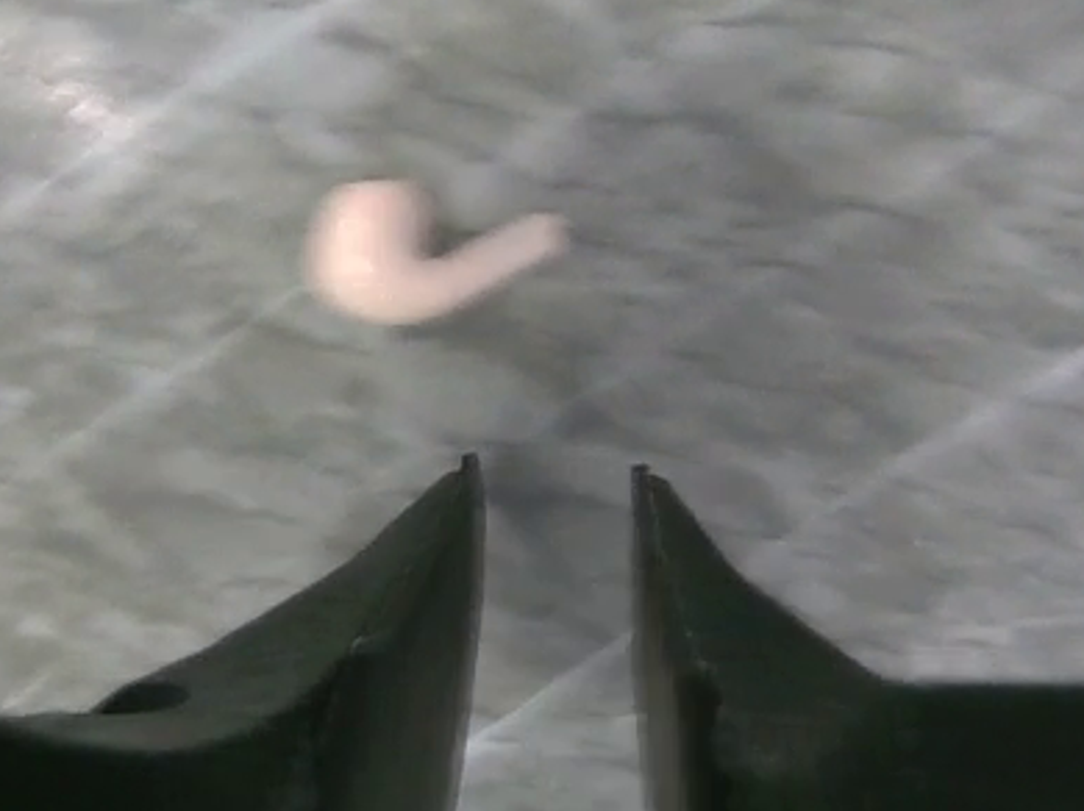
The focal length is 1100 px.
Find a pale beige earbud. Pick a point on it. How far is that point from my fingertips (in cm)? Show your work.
Where the fingertips would meet: at (550, 502), depth ≈ 14.9 cm
Pale beige earbud: at (368, 268), depth ≈ 14.5 cm
Ahead = object depth − fingertip depth = 14.5 − 14.9 = -0.4 cm
Right of the fingertips ≈ -2.4 cm
Down from the fingertips ≈ -3.1 cm
Distance = √(ahead² + right² + down²) = √((-0.4)² + (-2.4)² + (-3.1)²) = 3.9 cm
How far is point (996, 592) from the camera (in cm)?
18.2
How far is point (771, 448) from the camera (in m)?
0.166
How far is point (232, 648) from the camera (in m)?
0.088
